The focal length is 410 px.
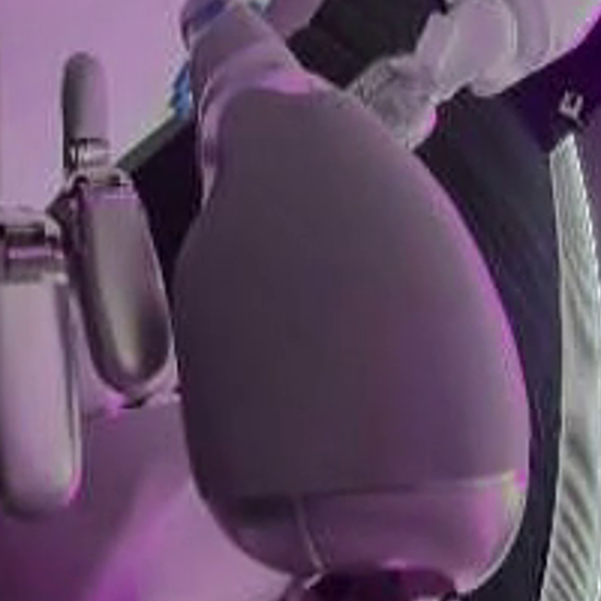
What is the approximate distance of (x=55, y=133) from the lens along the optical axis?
211mm

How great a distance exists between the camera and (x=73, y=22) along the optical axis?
153 mm

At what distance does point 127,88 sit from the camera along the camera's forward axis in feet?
0.85

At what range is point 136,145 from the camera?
374 millimetres

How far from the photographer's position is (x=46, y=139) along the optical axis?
0.21 meters

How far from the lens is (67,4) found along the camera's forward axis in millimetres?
140

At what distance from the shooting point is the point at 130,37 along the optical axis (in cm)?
21.1
